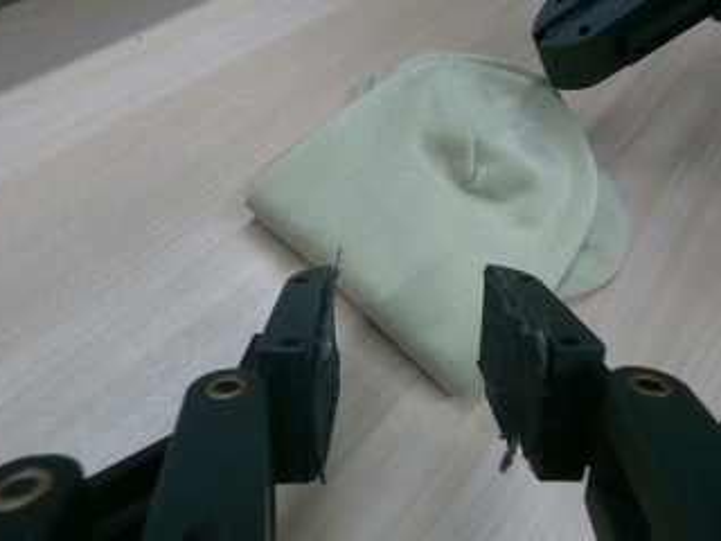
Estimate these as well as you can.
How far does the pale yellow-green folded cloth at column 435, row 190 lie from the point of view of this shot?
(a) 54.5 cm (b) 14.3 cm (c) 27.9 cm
(b)

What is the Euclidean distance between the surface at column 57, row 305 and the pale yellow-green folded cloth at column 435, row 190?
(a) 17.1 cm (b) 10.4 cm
(b)

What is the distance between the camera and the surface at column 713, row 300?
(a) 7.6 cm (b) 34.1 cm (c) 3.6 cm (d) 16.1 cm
(d)

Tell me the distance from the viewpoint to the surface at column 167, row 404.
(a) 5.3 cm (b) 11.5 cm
(b)

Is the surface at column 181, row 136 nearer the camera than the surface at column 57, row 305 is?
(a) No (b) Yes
(a)

